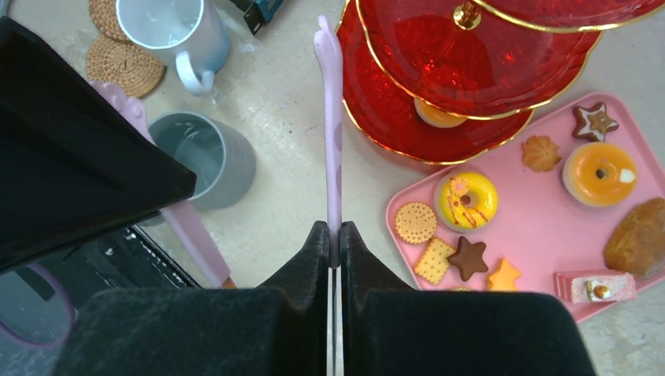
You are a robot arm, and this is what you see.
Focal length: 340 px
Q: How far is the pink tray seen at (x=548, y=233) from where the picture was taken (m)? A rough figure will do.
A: About 0.39 meters.
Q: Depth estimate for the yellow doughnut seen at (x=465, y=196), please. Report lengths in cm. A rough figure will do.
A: 38 centimeters, roughly.
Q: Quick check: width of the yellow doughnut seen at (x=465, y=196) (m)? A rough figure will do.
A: Best guess: 0.07 meters.
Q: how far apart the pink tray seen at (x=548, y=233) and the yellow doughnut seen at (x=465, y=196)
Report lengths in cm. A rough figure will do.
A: Close to 11 centimeters.
